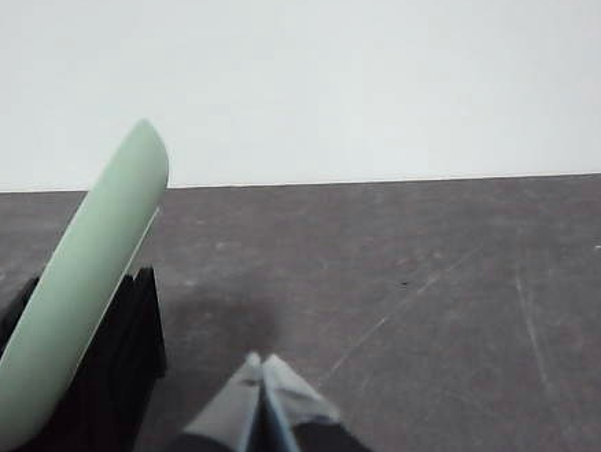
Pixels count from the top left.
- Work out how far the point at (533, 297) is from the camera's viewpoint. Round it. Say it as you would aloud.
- fifty centimetres
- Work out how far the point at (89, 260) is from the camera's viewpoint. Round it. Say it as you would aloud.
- twenty-five centimetres
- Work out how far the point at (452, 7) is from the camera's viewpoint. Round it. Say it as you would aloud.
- seventy-two centimetres
